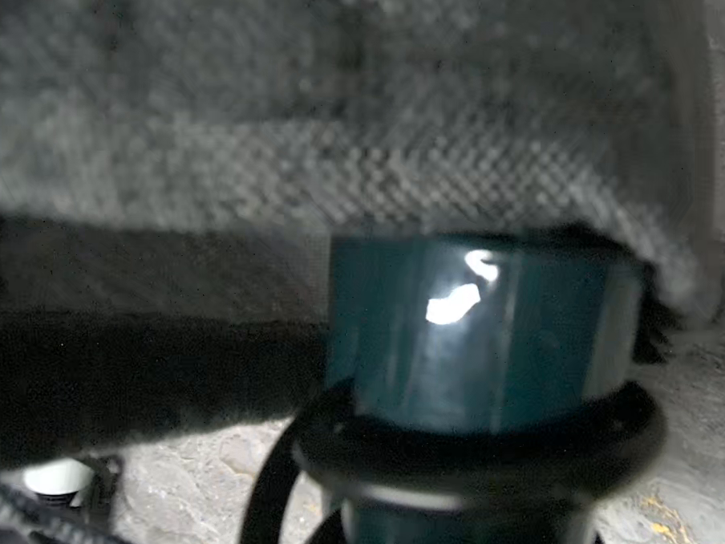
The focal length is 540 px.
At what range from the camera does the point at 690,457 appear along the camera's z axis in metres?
0.17

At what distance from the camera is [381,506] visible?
0.06 meters

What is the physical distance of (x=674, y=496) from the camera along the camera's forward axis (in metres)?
0.17

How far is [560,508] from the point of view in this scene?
59mm

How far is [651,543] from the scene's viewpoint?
178 mm

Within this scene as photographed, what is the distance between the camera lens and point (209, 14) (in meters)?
0.05

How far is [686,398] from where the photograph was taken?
0.571 ft

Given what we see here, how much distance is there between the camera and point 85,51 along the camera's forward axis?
0.170 ft

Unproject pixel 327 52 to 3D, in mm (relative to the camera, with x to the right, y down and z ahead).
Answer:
(-3, -18, 49)

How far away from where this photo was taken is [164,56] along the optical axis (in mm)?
51
